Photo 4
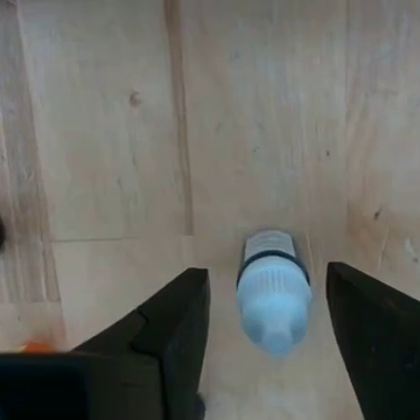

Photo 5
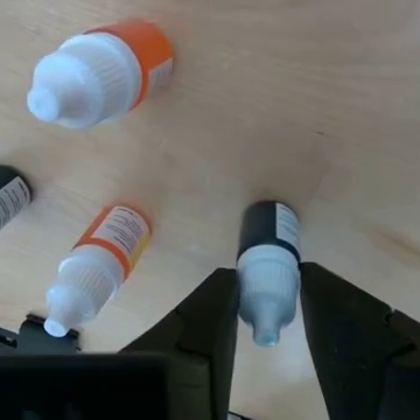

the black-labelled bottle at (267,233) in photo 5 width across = 1.5 cm
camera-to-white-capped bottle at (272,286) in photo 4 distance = 8.6 cm
